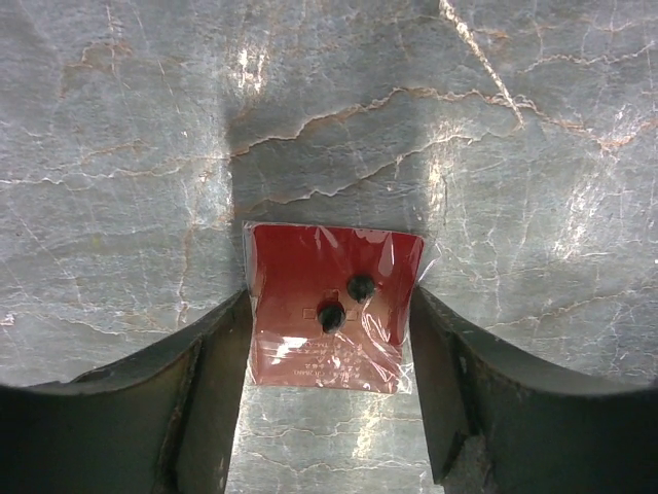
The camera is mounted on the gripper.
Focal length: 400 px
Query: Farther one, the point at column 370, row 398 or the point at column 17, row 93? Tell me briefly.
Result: The point at column 370, row 398 is the more distant one.
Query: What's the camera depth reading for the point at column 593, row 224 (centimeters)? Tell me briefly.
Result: 13.8 cm from the camera.
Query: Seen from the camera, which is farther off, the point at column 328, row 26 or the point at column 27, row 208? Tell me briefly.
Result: Probably the point at column 27, row 208.
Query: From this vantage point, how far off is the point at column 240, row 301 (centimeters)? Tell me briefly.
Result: Its depth is about 13.3 cm.
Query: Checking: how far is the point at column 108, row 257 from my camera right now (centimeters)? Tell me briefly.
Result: Looks like 14.4 cm.
